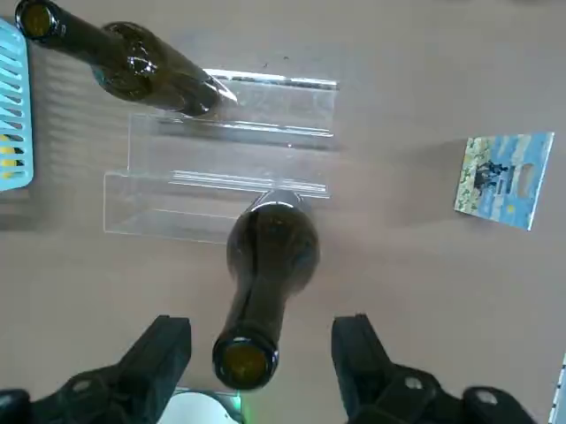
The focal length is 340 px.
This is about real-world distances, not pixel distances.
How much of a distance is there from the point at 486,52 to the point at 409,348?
1.680ft

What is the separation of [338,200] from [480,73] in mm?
298

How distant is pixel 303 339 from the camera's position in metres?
0.620

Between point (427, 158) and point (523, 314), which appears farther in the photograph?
point (523, 314)

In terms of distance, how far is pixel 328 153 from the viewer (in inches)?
22.11

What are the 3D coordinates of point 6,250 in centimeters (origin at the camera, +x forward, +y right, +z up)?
(60.7, -49.9, -6.2)

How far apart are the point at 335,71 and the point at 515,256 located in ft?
1.431

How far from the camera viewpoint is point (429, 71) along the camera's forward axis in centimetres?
53.6

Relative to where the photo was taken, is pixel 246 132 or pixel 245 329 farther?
pixel 246 132

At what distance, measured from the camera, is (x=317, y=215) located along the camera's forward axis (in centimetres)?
58.0

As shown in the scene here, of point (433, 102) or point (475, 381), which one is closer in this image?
point (433, 102)

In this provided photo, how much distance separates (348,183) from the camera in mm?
569

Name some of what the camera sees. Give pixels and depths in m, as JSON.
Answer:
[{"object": "top shelf", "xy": [168, 208], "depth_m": 0.585}]

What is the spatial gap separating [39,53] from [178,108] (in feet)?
1.063

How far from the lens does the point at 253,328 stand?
14.9 centimetres

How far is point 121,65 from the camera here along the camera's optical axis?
0.291 meters

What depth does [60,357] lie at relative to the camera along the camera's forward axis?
0.641 metres

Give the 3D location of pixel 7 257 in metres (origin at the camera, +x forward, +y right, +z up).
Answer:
(0.609, -0.500, -0.075)
